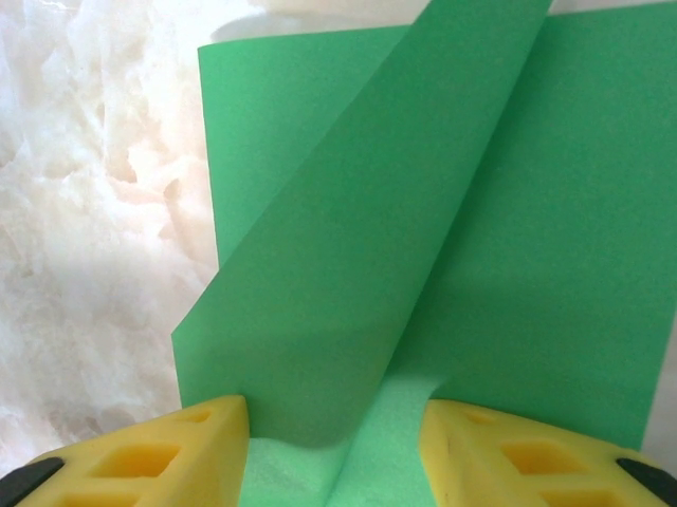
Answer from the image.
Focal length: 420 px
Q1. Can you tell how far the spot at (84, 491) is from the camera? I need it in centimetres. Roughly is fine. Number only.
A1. 6

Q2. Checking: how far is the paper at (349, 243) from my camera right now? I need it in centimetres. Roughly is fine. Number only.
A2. 8

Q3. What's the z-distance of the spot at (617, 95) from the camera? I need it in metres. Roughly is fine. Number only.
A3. 0.06

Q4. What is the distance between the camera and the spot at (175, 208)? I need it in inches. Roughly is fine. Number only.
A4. 5

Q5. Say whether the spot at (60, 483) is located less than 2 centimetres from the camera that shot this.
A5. Nope

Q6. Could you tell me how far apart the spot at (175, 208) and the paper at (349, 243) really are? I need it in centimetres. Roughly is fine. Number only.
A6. 6

